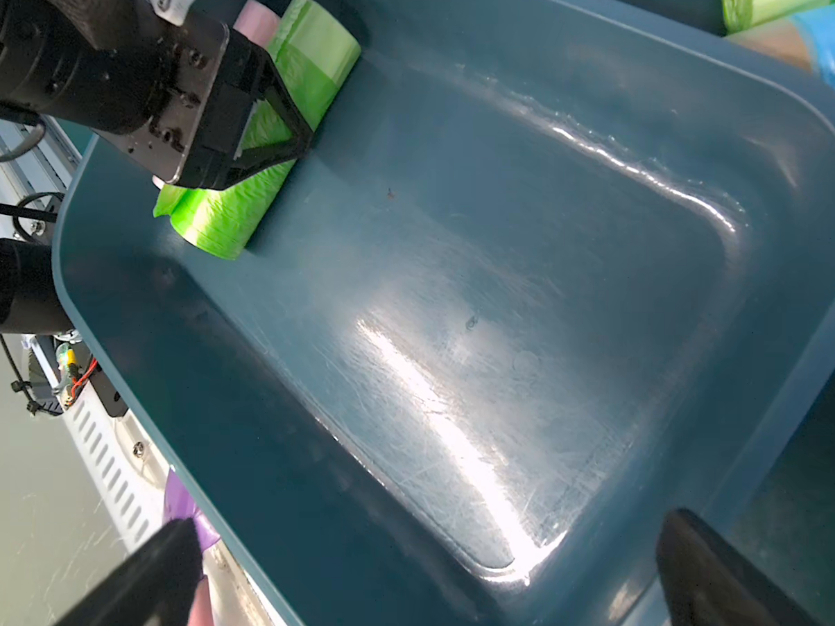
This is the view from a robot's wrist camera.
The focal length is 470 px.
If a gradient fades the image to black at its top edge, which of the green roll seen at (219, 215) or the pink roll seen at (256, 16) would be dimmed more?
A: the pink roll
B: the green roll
A
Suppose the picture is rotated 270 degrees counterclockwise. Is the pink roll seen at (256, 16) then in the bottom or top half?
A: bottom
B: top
B
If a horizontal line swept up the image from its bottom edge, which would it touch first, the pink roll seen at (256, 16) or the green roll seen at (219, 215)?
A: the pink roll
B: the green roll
B
